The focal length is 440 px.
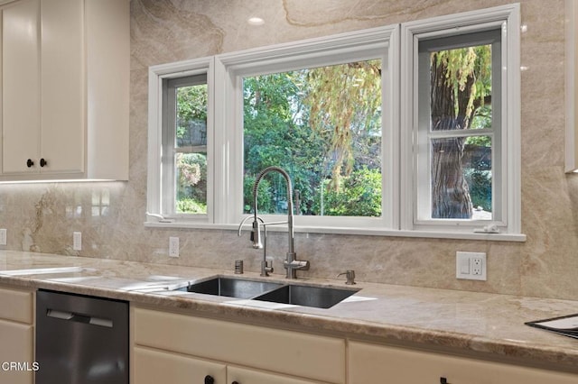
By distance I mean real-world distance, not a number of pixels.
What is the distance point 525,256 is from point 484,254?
144mm

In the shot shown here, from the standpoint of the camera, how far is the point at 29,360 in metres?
2.08

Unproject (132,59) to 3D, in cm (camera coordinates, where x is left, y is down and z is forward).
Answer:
(95, -81, 269)

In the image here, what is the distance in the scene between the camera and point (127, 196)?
2668 mm

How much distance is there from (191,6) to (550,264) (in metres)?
2.18

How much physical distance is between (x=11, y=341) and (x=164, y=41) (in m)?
1.76

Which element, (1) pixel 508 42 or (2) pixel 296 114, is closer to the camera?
(1) pixel 508 42

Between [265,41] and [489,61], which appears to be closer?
[489,61]

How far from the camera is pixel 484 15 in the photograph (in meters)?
1.79

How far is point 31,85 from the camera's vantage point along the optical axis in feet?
8.67

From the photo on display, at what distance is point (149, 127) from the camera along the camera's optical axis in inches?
102

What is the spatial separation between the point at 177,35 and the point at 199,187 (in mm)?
879

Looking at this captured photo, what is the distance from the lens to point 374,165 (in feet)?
6.95

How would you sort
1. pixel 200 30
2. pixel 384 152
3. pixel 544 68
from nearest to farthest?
pixel 544 68, pixel 384 152, pixel 200 30

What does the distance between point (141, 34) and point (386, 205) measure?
1779mm

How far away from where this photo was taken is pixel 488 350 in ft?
3.88

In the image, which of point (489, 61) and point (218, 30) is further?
point (218, 30)

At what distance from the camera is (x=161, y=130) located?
2.59 metres

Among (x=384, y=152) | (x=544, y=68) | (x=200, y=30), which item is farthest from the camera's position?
(x=200, y=30)

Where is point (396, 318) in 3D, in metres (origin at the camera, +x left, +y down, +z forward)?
(-0.33, 0.40, 1.38)

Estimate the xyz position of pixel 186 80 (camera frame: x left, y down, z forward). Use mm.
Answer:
(599, -652, 2590)

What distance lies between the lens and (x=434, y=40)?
1953 millimetres

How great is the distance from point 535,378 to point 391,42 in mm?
1419
